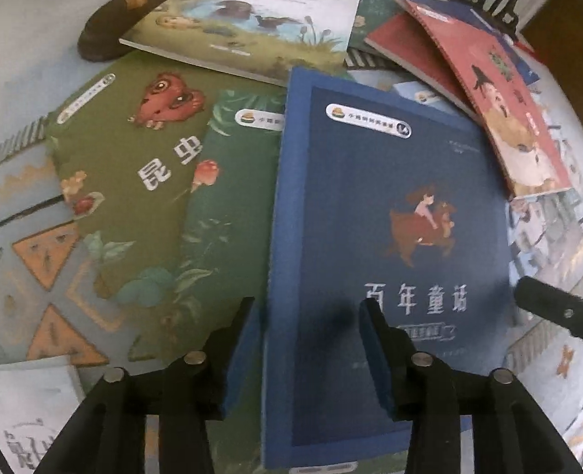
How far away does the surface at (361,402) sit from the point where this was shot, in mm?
121 mm.

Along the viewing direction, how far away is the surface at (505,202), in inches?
6.6 in.

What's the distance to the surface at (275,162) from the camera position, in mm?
143 mm.

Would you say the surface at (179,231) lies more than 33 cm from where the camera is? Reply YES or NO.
NO.

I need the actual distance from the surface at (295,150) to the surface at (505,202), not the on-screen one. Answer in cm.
16.3 cm.

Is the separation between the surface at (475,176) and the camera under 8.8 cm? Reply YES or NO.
NO.

